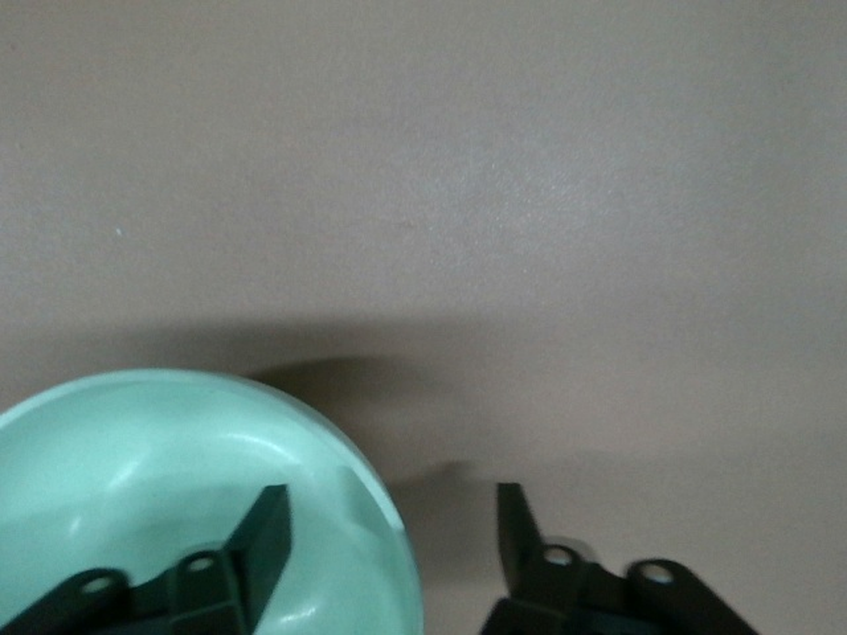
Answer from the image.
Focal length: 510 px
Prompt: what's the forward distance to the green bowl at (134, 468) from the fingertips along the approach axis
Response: Approx. 0.5 in.

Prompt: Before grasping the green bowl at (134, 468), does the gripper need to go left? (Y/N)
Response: Y

